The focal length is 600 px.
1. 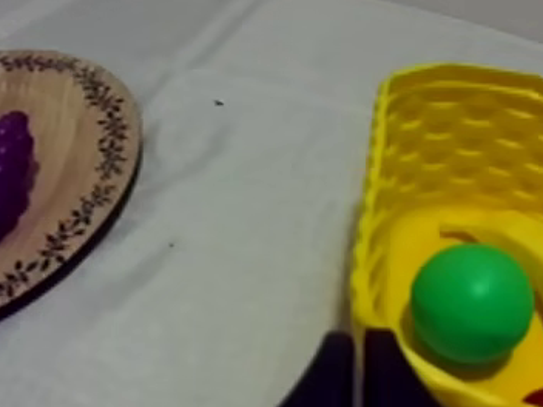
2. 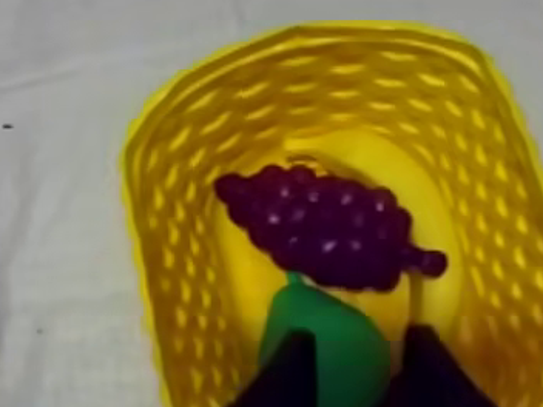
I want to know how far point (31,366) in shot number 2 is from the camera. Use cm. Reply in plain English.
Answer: Point (31,366) in shot number 2 appears at a camera distance of 34.5 cm.
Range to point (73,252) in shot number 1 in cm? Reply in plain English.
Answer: The distance from the camera to point (73,252) in shot number 1 is 33.7 cm.
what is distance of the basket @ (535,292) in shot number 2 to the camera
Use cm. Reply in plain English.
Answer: The basket @ (535,292) in shot number 2 appears at a camera distance of 26.4 cm.
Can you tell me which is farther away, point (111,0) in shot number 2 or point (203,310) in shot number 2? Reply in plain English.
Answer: From the camera's viewpoint, the farther of point (111,0) in shot number 2 and point (203,310) in shot number 2 is point (111,0) in shot number 2.
